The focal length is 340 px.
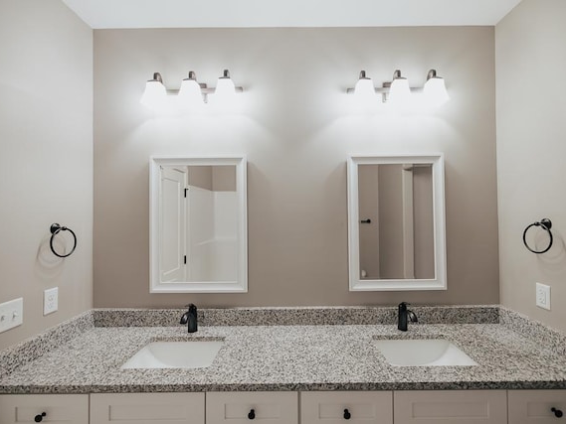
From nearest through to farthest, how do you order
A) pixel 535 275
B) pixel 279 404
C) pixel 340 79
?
pixel 279 404
pixel 535 275
pixel 340 79

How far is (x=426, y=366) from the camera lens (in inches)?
53.7

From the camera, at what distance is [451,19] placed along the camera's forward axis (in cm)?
183

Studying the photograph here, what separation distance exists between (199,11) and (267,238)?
1.24 metres

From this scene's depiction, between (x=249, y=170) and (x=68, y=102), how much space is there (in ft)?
3.11

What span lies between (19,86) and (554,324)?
8.19ft

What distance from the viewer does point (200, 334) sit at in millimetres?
1788

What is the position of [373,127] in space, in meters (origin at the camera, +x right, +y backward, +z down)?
(0.51, -1.90, -0.47)

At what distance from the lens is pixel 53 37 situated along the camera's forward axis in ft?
5.44

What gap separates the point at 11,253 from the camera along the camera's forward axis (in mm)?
1413

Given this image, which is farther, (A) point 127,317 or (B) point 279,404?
(A) point 127,317

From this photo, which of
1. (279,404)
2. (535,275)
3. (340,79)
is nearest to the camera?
(279,404)

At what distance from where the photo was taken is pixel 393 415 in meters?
1.28

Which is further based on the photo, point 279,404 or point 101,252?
point 101,252

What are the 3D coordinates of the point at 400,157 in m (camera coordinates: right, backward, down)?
(0.65, -1.86, -0.30)

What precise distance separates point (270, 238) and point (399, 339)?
851mm

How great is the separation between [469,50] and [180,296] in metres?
2.12

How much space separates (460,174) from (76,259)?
210 cm

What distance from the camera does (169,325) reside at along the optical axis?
1.91 meters

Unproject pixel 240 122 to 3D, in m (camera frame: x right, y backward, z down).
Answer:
(-0.24, -1.93, -0.50)

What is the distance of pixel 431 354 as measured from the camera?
5.58ft

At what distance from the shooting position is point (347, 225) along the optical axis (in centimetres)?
189

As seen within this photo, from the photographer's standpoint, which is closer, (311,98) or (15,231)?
(15,231)
